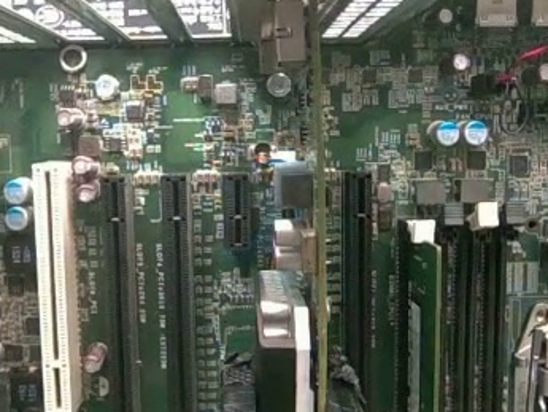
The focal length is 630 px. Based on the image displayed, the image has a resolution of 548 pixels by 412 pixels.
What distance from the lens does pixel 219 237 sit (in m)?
0.22

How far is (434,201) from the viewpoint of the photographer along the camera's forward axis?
21.5 cm

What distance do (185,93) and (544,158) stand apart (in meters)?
0.13

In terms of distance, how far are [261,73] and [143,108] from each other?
42 mm

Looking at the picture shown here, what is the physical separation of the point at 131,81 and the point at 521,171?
0.14m

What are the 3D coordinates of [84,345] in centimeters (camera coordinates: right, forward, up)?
(-6.6, 21.8, -4.9)

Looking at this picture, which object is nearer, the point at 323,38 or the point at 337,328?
the point at 323,38

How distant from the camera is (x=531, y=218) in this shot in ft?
0.72

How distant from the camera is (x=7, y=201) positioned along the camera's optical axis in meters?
0.21

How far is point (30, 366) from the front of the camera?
218 millimetres

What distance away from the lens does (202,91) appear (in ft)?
0.69

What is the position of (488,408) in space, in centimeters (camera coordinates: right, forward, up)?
(7.6, 22.6, -7.2)

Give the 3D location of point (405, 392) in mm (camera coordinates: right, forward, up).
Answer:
(46, 224, -66)

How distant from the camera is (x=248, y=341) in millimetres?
222

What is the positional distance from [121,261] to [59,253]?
0.02 meters

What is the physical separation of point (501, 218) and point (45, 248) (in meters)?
0.15

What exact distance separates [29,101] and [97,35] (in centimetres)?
3.5

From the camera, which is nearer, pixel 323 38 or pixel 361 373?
pixel 323 38

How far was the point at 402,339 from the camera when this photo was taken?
0.729ft

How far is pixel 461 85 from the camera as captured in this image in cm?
21.5
